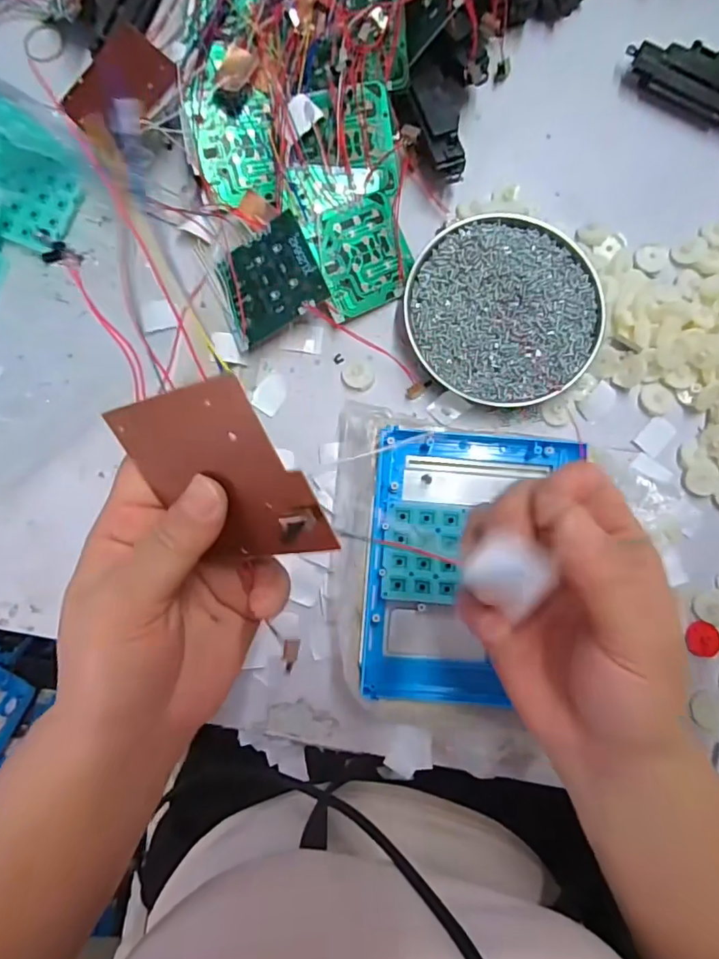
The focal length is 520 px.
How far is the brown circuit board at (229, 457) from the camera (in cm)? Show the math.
Opposite edges: (103, 414), (338, 547)
True size ≈ 9.8 cm
Size in pixels = √((338 − 103)² + (547 − 414)²) = 270 px
Depth = focal length × true size / size in pixels = 520 × 9.8 / 270 = 18.9 cm
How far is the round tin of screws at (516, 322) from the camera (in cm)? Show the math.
Opposite edges: (402, 311), (606, 311)
True size ≈ 14.4 cm
Size in pixels = 606 − 402 = 204 px
Depth = focal length × true size / size in pixels = 520 × 14.4 / 204 = 36.7 cm
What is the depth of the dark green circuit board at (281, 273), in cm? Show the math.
Opposite edges: (230, 310), (311, 252)
True size ≈ 6.8 cm
Size in pixels = √((311 − 230)² + (310 − 252)²) = 100 px
Depth = focal length × true size / size in pixels = 520 × 6.8 / 100 = 35.4 cm
